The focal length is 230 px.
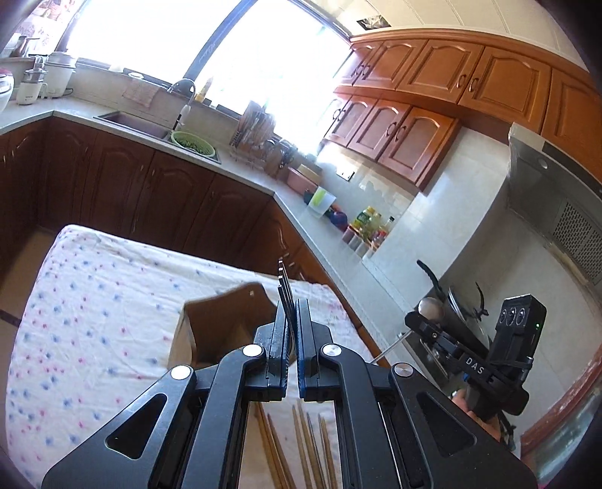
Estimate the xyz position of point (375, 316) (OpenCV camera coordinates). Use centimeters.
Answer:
(27.4, 22.3, 68.4)

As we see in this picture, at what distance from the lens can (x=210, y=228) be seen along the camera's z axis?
1.317 metres

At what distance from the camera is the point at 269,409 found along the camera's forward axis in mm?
307

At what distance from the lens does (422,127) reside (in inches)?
36.18

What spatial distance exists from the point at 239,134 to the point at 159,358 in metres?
1.443

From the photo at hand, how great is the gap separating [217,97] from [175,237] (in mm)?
1066

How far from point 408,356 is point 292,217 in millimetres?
788

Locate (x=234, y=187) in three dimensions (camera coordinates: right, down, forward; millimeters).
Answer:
(-304, -328, 1225)

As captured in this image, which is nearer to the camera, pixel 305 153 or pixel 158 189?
pixel 158 189

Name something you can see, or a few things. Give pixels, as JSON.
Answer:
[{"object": "fork", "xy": [285, 293]}]

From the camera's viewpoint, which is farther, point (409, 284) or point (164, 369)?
point (409, 284)

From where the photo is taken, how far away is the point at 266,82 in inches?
60.04

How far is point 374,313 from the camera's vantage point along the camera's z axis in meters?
0.700

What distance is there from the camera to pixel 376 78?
109.0 centimetres

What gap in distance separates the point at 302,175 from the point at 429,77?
113.2 centimetres

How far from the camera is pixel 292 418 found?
30.8 cm

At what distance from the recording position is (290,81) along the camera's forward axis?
62.09 inches

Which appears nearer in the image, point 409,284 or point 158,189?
point 409,284
